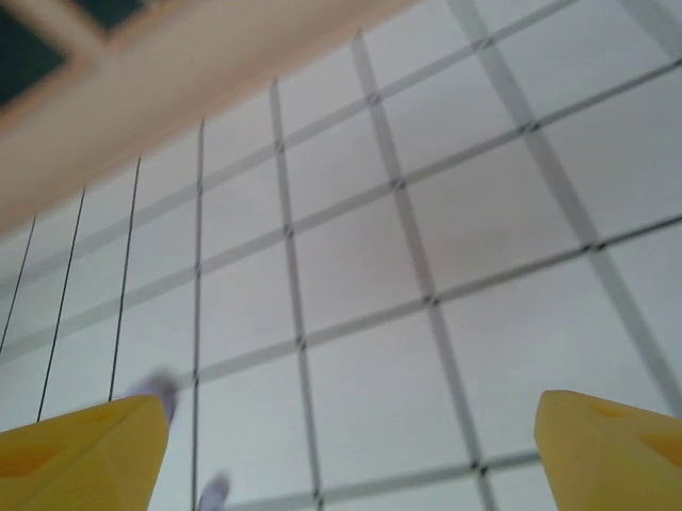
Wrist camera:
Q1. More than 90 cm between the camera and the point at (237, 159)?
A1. no

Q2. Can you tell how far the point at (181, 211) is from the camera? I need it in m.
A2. 0.436 m

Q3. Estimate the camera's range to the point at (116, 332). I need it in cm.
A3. 40.6 cm

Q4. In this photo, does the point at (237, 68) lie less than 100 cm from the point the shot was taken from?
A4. yes

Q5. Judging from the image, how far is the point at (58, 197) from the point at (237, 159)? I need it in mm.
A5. 323 mm

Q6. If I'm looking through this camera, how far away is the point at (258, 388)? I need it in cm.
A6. 30.7 cm

